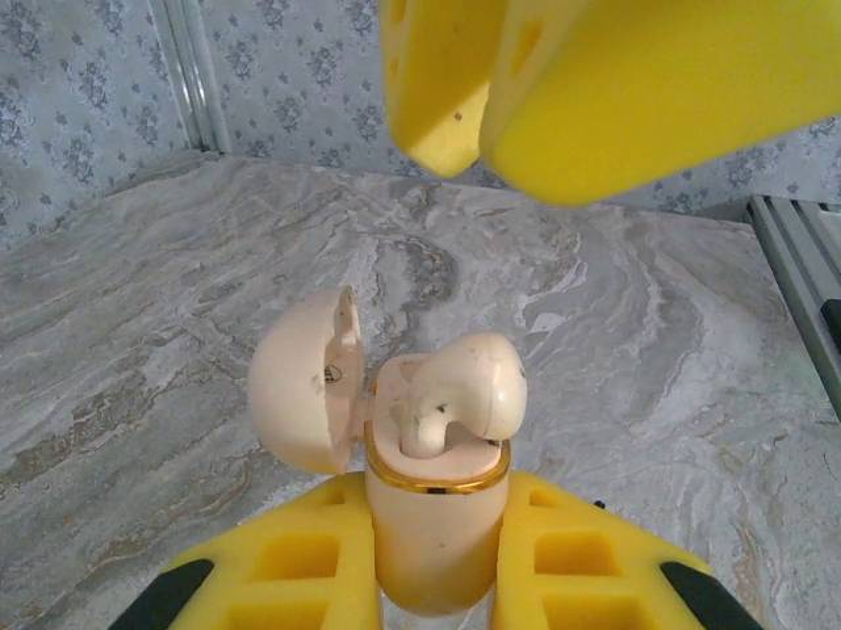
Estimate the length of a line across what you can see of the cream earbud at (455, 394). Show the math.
Physical size ≈ 1.7 cm
Endpoints: (404, 407), (524, 378)
Size in the image = √((524 − 404)² + (407 − 378)²) = 123 px
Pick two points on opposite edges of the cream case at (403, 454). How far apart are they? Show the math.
Physical size ≈ 3.5 cm
Endpoints: (256, 428), (508, 473)
Size in the image = √((508 − 256)² + (473 − 428)²) = 256 px
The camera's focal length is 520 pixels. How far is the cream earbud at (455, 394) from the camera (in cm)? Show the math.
Depth = focal length × physical size / size in the image = 520 × 1.7 / 123 = 7.2 cm
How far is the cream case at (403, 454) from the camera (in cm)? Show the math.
Depth = focal length × physical size / size in the image = 520 × 3.5 / 256 = 7.1 cm
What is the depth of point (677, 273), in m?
0.477
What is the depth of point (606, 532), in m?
0.068
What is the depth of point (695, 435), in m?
0.335
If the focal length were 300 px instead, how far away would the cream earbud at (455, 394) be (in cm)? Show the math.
Depth = focal length × physical size / size in the image = 300 × 1.7 / 123 = 4.1 cm
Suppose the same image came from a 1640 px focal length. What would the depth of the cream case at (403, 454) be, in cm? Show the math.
Depth = focal length × physical size / size in the image = 1640 × 3.5 / 256 = 22.4 cm
